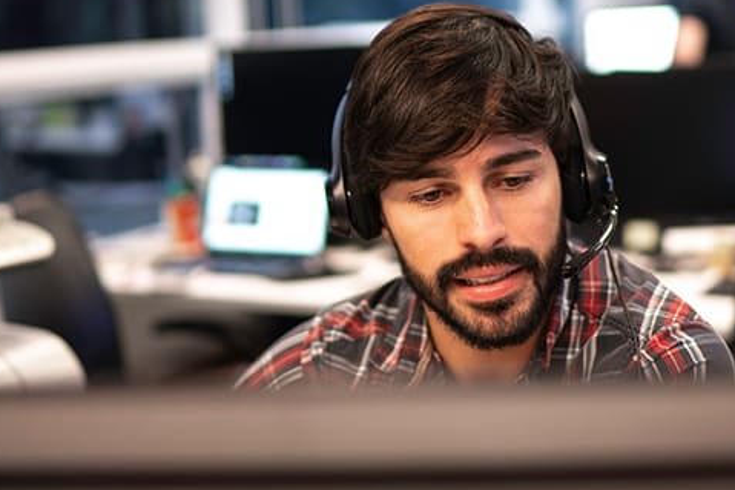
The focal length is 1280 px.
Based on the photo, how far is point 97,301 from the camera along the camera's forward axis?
2.87 meters

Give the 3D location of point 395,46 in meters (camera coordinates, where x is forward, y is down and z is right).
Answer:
(1.24, -0.19, 0.03)

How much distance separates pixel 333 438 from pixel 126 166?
4.02m

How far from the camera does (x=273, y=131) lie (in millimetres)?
3375

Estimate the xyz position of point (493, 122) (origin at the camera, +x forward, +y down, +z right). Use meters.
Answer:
(1.20, -0.12, 0.12)

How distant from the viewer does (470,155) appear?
120cm

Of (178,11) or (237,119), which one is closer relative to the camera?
(237,119)

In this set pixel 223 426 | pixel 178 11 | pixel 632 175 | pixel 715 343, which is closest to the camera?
pixel 223 426

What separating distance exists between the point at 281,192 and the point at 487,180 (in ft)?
7.15

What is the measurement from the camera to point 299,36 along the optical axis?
205 inches

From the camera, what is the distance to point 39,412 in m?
0.42

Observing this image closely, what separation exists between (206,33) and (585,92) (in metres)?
2.06

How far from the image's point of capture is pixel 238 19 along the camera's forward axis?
4.78 metres

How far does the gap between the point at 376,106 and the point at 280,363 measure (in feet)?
1.06

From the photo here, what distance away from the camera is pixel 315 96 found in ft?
10.8

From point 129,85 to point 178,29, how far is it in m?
0.51

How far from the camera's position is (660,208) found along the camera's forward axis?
10.1ft

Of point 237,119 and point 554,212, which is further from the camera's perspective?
point 237,119

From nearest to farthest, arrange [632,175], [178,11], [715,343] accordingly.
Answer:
[715,343], [632,175], [178,11]

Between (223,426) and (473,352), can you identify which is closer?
(223,426)

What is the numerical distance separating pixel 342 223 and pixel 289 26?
3988mm

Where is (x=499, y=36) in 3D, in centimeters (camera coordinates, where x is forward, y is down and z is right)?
(124, -20, 13)

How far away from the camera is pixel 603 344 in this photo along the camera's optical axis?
49.6 inches
